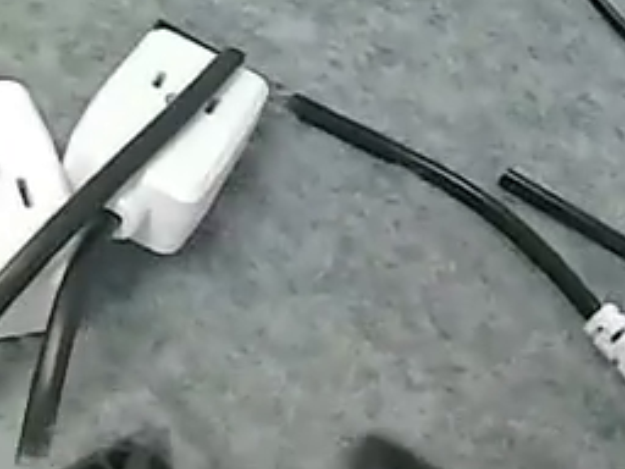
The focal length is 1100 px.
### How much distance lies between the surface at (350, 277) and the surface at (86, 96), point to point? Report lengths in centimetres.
7.2 centimetres

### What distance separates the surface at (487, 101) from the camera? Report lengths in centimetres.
30.2 centimetres

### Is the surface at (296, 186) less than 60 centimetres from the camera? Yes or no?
yes

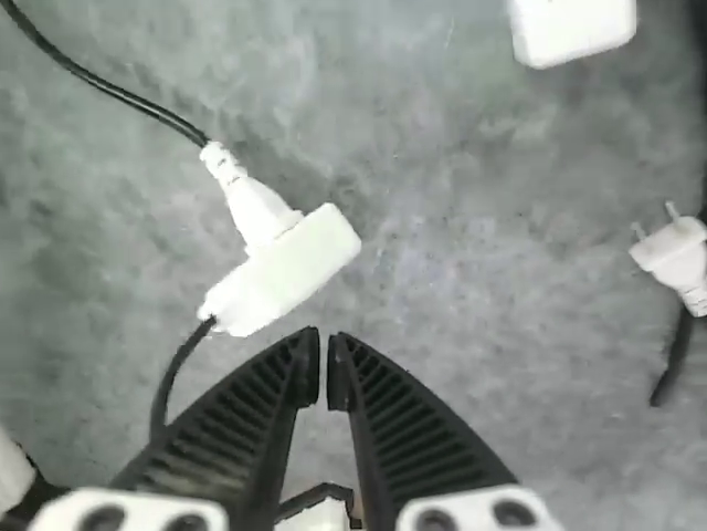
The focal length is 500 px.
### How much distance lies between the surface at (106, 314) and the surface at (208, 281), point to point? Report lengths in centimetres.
4.6 centimetres

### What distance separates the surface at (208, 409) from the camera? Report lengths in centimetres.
9.8 centimetres

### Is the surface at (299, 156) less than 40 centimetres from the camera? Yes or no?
yes

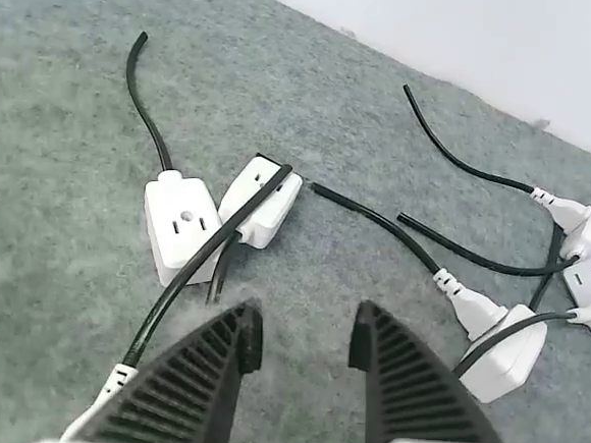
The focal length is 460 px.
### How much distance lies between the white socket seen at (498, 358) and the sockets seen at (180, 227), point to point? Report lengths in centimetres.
15.5 centimetres

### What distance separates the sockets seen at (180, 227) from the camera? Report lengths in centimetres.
20.4 centimetres

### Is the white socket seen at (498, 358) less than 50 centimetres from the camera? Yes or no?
yes

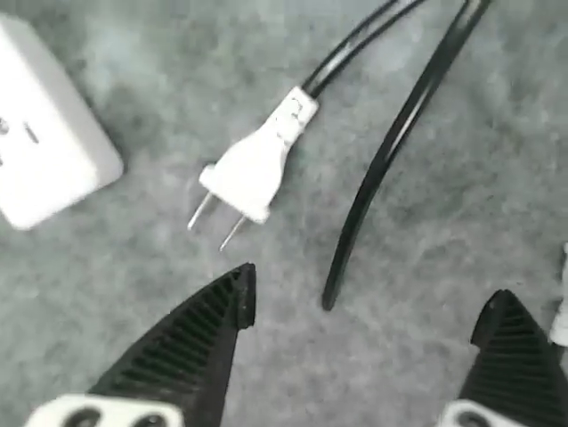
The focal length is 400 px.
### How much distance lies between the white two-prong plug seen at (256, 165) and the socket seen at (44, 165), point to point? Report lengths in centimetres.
5.8 centimetres

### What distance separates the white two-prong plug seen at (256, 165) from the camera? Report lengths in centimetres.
12.4 centimetres

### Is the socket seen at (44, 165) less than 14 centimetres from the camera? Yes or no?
yes

